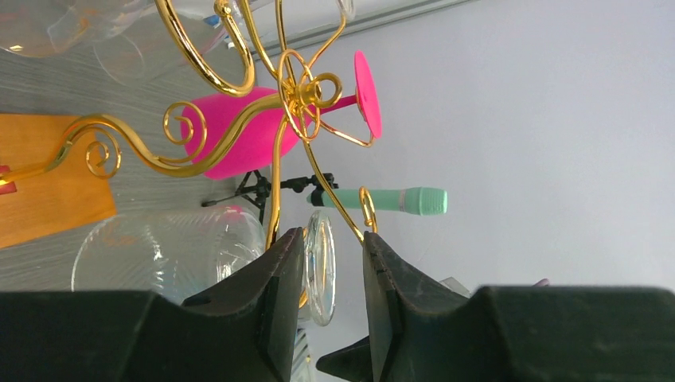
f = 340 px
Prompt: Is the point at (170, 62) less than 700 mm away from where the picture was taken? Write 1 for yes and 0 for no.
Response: 1

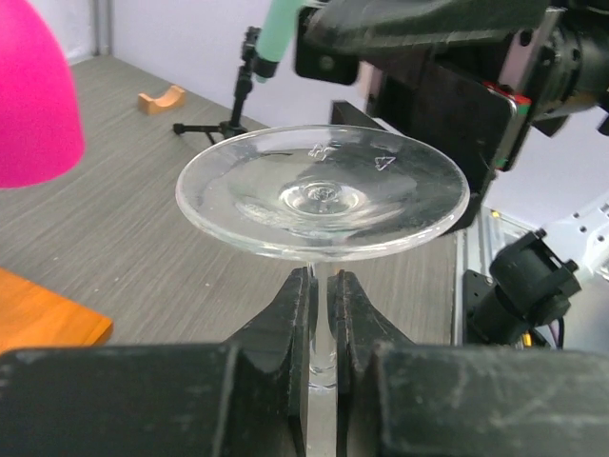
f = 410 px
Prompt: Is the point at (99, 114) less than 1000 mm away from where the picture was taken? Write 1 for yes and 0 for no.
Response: 1

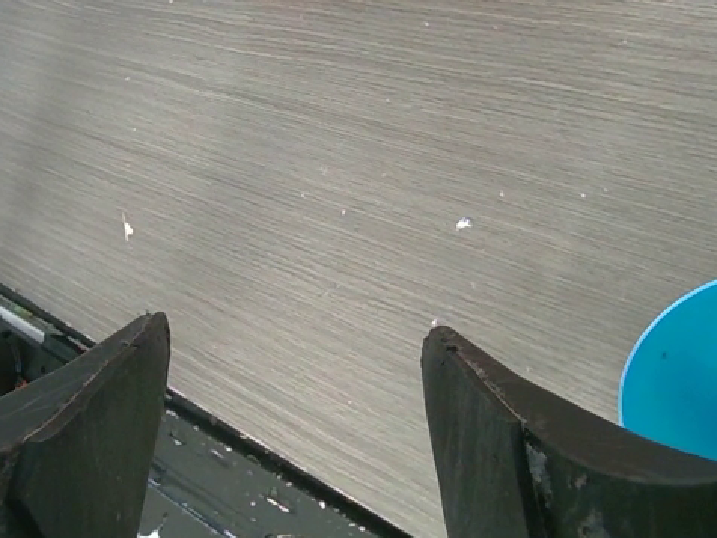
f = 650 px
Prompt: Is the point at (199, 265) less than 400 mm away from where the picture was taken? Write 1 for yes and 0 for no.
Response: 0

